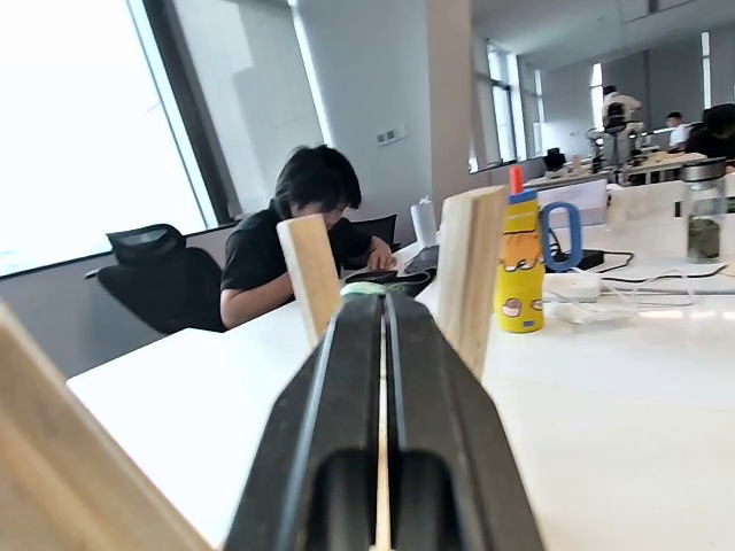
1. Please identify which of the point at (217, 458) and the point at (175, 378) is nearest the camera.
That's the point at (217, 458).
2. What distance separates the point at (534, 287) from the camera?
The camera is 19.4 in from the point at (534, 287).
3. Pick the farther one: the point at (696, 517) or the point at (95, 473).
The farther one is the point at (696, 517).
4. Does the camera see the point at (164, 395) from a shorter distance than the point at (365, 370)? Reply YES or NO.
NO.
